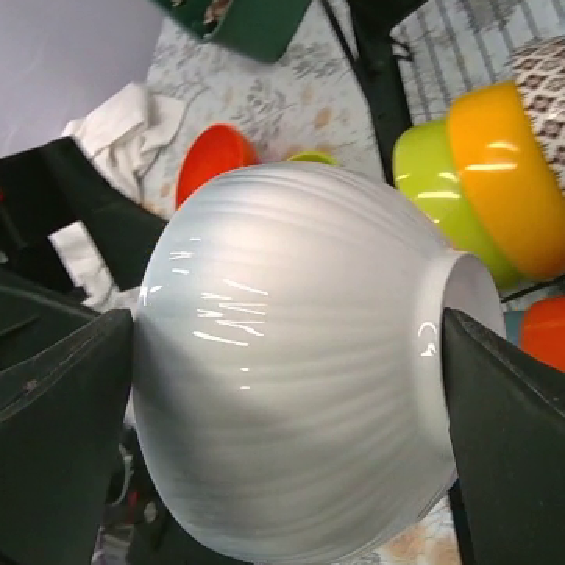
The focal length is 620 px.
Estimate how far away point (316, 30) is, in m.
0.591
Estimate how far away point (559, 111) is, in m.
0.259
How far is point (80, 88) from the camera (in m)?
0.857
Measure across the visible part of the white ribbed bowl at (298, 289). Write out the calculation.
True size ≈ 9.8 cm
Opposite edges: (236, 556), (368, 181)
Size in pixels = √((368 − 236)² + (556 − 181)²) = 398 px
